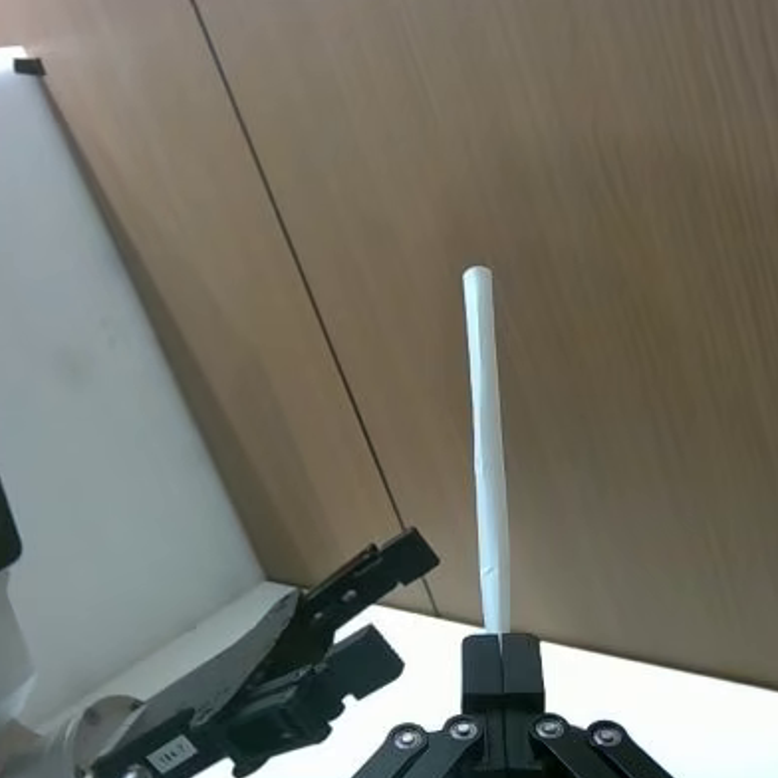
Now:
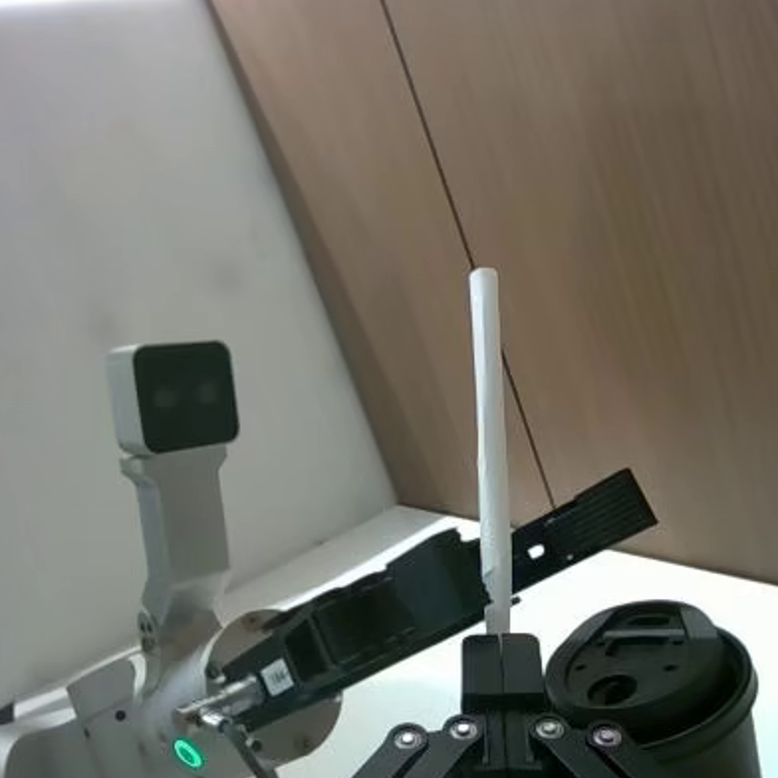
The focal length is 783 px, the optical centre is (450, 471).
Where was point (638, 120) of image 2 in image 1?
[491, 259]
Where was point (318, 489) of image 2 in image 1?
[183, 572]
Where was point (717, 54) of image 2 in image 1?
[560, 216]
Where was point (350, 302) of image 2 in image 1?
[208, 387]
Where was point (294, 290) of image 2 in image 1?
[148, 374]
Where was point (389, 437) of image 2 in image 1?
[254, 515]
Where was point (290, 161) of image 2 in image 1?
[140, 249]
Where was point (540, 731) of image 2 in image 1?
on the gripper
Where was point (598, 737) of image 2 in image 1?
on the gripper
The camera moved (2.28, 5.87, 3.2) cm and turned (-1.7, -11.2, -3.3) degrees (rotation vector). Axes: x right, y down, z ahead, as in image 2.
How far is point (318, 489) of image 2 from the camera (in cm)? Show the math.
Same point in image 1: (183, 572)
Lens distortion: small
Corrected for the turn = (183, 572) rotated by (1.7, 11.2, 3.3) degrees = (341, 534)
Disparity in y = 534 - 489 = 45 px
Pixels from centre = 534 - 471 = 63 px
Depth = (focal length * move down - pixels from centre * move ahead) / disparity = (783 * 5.87 - 63 * 3.2) / 45 = (4596.21 - 201.6) / 45 = 4394.61 / 45 = 97.7 cm
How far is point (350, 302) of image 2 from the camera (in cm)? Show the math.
Same point in image 1: (208, 387)
Lens distortion: small
Corrected for the turn = (208, 387) rotated by (1.7, 11.2, 3.3) degrees = (373, 358)
Disparity in y = 358 - 302 = 56 px
Pixels from centre = 358 - 471 = -113 px
Depth = (focal length * move down - pixels from centre * move ahead) / disparity = (783 * 5.87 - (-113) * 3.2) / 56 = (4596.21 - (-361.6)) / 56 = 4957.81 / 56 = 88.5 cm
